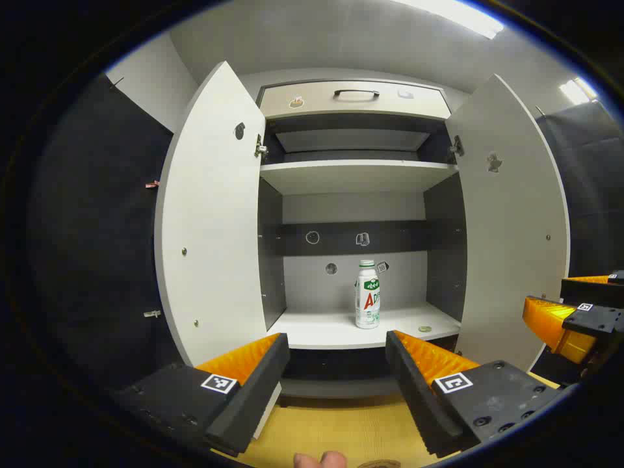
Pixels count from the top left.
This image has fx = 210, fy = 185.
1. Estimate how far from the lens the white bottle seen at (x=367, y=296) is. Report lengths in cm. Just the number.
48.2
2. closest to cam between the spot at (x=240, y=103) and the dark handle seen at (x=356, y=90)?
spot at (x=240, y=103)
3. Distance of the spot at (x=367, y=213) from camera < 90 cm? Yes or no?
Yes.
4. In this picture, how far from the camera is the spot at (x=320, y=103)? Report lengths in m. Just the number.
0.439
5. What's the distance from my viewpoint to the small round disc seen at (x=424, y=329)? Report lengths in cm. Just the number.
42.1
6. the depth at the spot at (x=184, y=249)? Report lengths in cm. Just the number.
21.2
